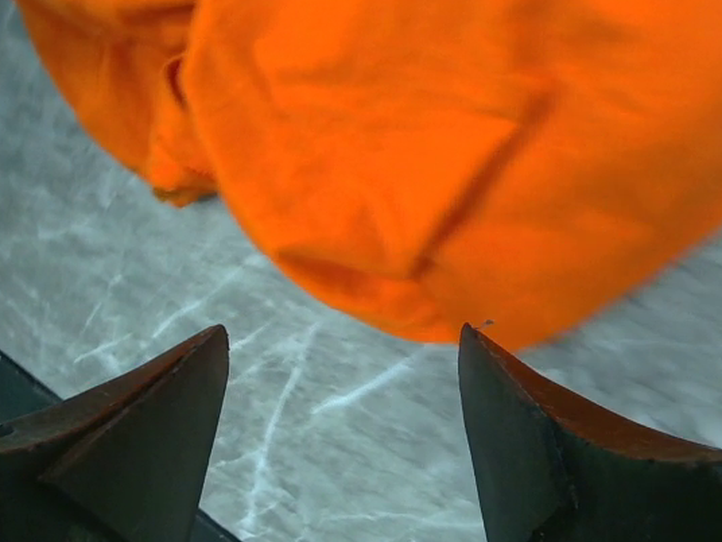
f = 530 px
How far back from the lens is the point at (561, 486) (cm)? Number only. 7.1
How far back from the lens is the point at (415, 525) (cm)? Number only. 26.1
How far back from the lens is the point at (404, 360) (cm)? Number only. 24.1
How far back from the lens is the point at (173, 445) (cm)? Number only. 10.6
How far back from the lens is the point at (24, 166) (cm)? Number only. 28.6
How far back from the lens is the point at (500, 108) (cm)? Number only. 16.2
